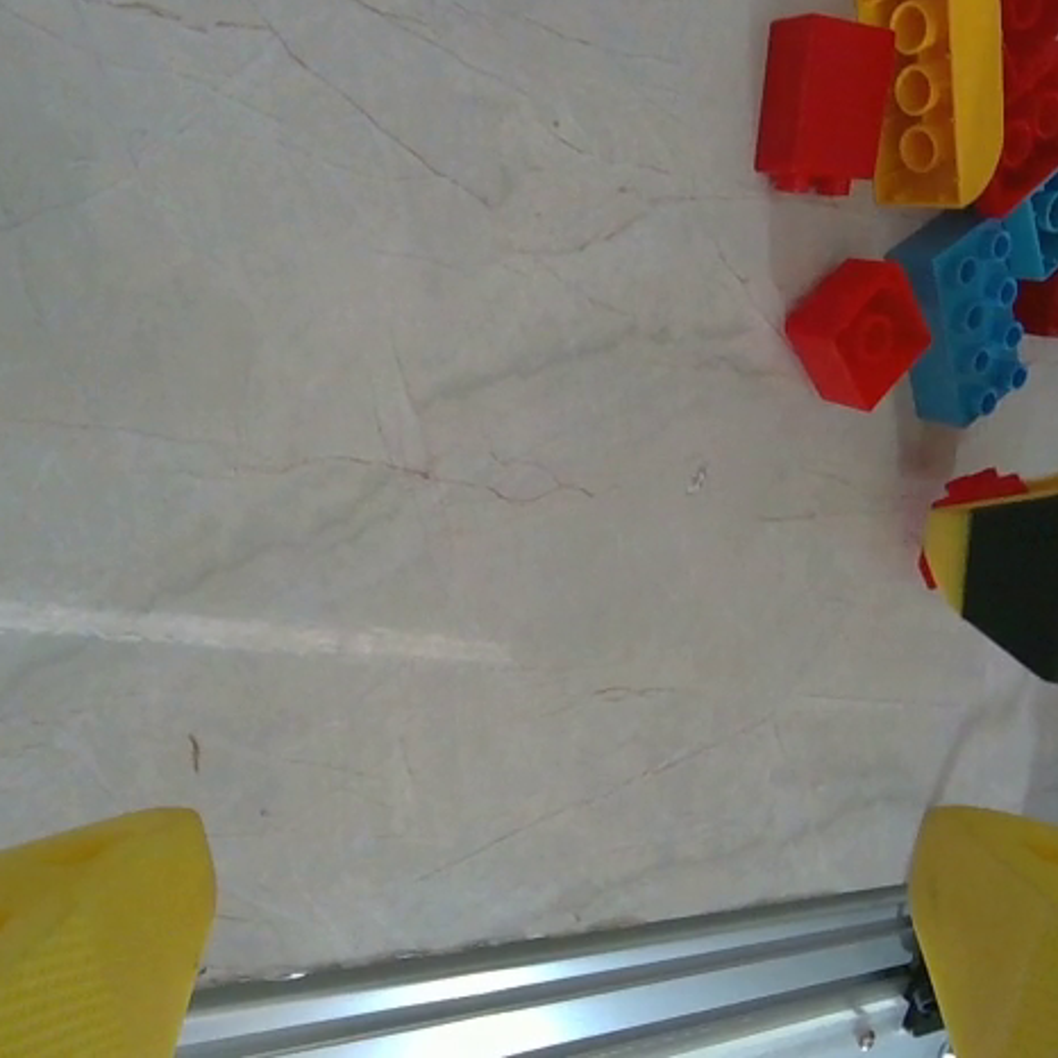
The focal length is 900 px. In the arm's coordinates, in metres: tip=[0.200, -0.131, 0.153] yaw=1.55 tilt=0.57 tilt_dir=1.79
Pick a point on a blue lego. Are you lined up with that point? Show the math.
Blue lego: at (1054, 219)
Spot straight below the gripper: (238, 506)
Gap right in the picture ≈ 0.261 m
Gap up in the picture ≈ 0.061 m
Picture right, in the arm's axes = (cos(yaw), sin(yaw)) = (cos(1.55), sin(1.55)) = (0.021, 1.000)
Picture up, in the arm's axes = (-sin(yaw), cos(yaw)) = (-1.000, 0.021)
Move = gap right · picture right + gap up · picture up = 0.261 · (0.021, 1.000) + 0.061 · (-1.000, 0.021) = (-0.056, 0.262) m
New position = tip + move = (0.200, -0.131) + (-0.056, 0.262) = (0.144, 0.131) m
Distance to move = √((-0.056)² + 0.262²) = 0.268 m
Lined up (within 0.02 m)? 0.268 ≥ 0.02, so no
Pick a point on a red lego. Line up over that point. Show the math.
Red lego: at (827, 69)
Spot straight below the gripper: (238, 506)
Gap right in the picture ≈ 0.156 m
Gap up in the picture ≈ 0.099 m
Picture right, in the arm's axes = (cos(yaw), sin(yaw)) = (cos(1.55), sin(1.55)) = (0.021, 1.000)
Picture up, in the arm's axes = (-sin(yaw), cos(yaw)) = (-1.000, 0.021)
Move = gap right · picture right + gap up · picture up = 0.156 · (0.021, 1.000) + 0.099 · (-1.000, 0.021) = (-0.096, 0.158) m
New position = tip + move = (0.200, -0.131) + (-0.096, 0.158) = (0.104, 0.027) m
Distance to move = √((-0.096)² + 0.158²) = 0.185 m
Already lined up (within 0.02 m)? 0.185 ≥ 0.02, so no
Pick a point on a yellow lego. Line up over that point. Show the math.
Yellow lego: at (938, 160)
Spot straight below the gripper: (238, 506)
Gap right in the picture ≈ 0.193 m
Gap up in the picture ≈ 0.078 m
Picture right, in the arm's axes = (cos(yaw), sin(yaw)) = (cos(1.55), sin(1.55)) = (0.021, 1.000)
Picture up, in the arm's axes = (-sin(yaw), cos(yaw)) = (-1.000, 0.021)
Move = gap right · picture right + gap up · picture up = 0.193 · (0.021, 1.000) + 0.078 · (-1.000, 0.021) = (-0.074, 0.195) m
New position = tip + move = (0.200, -0.131) + (-0.074, 0.195) = (0.126, 0.064) m
Distance to move = √((-0.074)² + 0.195²) = 0.209 m
Already lined up (within 0.02 m)? 0.209 ≥ 0.02, so no
